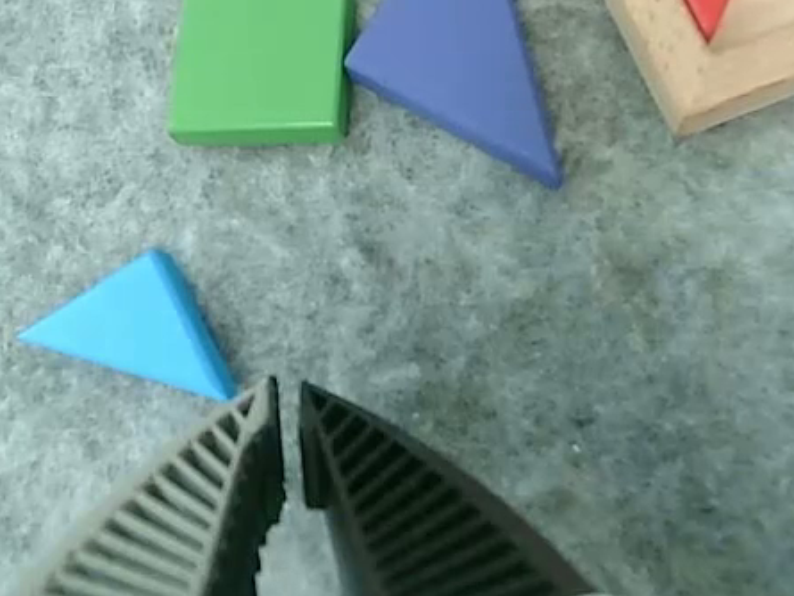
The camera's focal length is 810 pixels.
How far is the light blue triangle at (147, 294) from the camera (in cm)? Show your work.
Physical size ≈ 2.3 cm
Endpoints: (125, 371), (161, 250)
Size in the image = √((161 - 125)² + (371 - 250)²) = 126 px
Depth = focal length × physical size / size in the image = 810 × 2.3 / 126 = 14.8 cm
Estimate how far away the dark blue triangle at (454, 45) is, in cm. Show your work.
Physical size ≈ 3.3 cm
Endpoints: (350, 76), (519, 27)
Size in the image = √((519 - 350)² + (76 - 27)²) = 176 px
Depth = focal length × physical size / size in the image = 810 × 3.3 / 176 = 15.2 cm
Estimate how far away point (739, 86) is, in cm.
14.0
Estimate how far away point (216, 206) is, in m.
0.162
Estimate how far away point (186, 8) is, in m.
0.166
